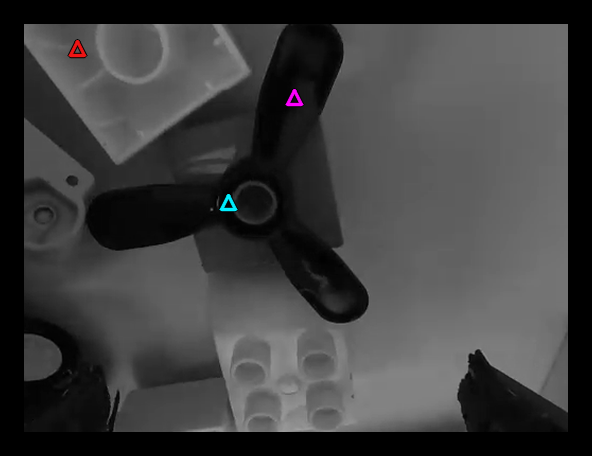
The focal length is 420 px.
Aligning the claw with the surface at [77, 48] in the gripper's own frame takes 4.0 cm to the left and 7.1 cm up.
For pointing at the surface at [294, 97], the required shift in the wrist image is up.
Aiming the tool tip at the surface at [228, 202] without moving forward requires 1.0 cm to the left and 4.2 cm up.
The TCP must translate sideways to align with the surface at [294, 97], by 0.3 cm to the right.
